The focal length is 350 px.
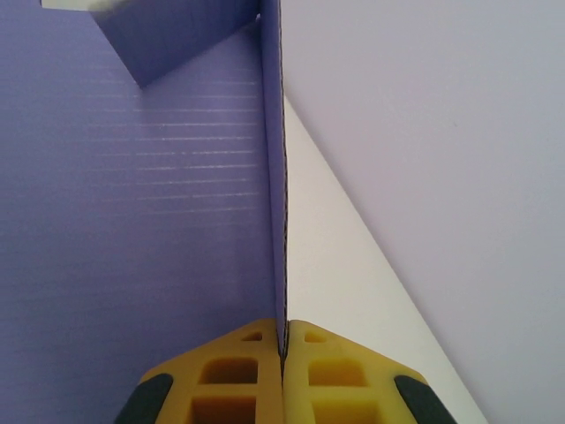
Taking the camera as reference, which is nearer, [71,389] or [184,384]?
[184,384]

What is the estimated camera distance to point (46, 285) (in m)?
0.128

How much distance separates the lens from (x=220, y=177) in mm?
140

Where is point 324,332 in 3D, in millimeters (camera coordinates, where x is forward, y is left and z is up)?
(82, -10, -29)

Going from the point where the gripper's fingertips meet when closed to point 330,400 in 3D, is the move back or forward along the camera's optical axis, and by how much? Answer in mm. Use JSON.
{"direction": "back", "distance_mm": 35}

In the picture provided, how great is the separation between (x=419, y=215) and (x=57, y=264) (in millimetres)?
453

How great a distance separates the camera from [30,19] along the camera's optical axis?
0.136 meters

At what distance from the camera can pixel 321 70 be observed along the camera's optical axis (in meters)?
0.482

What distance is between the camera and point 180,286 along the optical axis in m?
0.129

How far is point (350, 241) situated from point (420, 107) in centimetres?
19.5

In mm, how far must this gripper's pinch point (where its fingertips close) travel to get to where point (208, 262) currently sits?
52

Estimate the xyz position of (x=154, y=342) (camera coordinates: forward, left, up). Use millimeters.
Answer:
(123, 46, -47)

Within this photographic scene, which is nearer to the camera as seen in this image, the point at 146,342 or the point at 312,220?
the point at 146,342

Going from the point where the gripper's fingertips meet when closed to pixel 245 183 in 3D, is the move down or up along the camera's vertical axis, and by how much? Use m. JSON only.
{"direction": "up", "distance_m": 0.047}

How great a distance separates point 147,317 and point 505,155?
44.1 cm

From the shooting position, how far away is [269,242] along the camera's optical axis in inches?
5.37

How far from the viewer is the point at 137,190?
0.131 m

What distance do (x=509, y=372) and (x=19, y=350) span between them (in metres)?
0.602

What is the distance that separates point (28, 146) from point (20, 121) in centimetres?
1.0

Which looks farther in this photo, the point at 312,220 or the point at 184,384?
the point at 312,220

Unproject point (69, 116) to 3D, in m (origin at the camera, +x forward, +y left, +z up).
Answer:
(0.132, 0.083, 0.037)

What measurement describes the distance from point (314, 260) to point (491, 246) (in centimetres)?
25.4

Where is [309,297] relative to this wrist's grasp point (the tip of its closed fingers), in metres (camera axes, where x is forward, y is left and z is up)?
(0.250, -0.024, -0.050)

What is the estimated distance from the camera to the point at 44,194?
126 mm

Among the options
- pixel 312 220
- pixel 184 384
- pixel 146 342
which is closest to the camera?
pixel 184 384

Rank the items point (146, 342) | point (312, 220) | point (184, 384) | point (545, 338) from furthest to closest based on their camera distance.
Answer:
point (545, 338)
point (312, 220)
point (146, 342)
point (184, 384)

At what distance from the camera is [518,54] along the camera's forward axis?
1.233 ft
